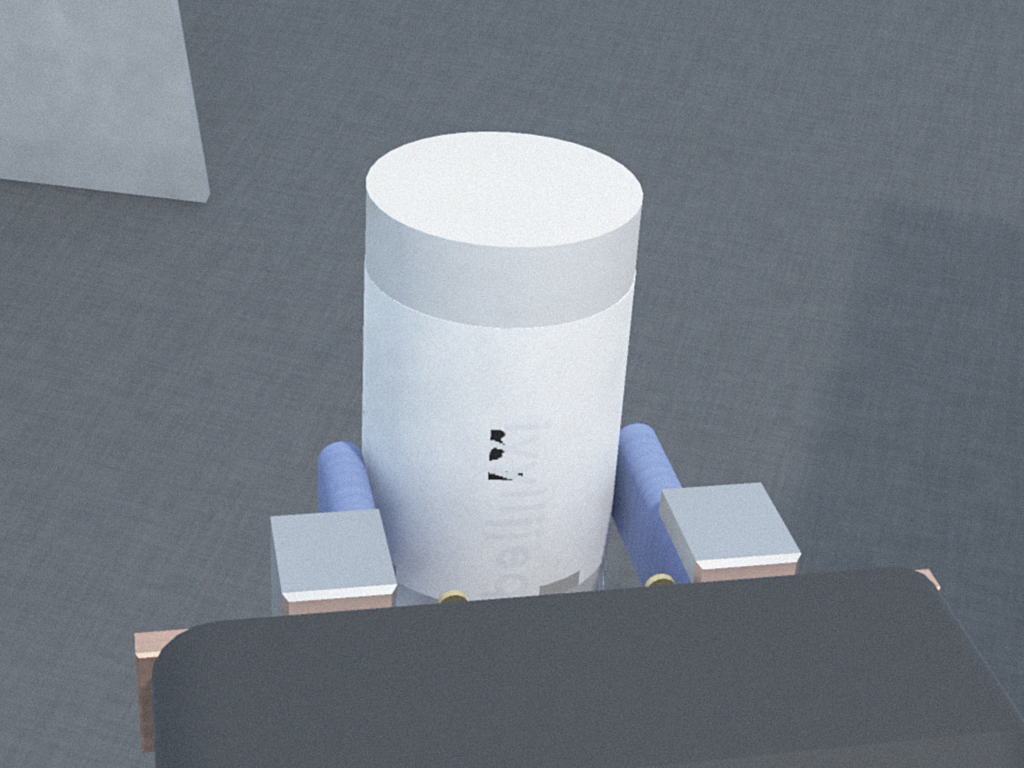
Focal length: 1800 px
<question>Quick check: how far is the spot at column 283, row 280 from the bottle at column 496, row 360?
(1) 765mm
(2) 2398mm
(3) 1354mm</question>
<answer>(3) 1354mm</answer>
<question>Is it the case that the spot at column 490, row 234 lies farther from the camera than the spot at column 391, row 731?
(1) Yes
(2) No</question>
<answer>(1) Yes</answer>
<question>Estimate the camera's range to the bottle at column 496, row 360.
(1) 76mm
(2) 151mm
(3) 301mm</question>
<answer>(3) 301mm</answer>
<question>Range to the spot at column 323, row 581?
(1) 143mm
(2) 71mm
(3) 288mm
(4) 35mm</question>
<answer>(3) 288mm</answer>
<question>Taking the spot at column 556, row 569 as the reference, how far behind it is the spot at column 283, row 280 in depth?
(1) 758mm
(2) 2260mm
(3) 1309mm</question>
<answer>(3) 1309mm</answer>
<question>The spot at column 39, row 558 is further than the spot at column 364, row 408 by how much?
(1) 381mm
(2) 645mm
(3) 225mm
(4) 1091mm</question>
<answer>(4) 1091mm</answer>
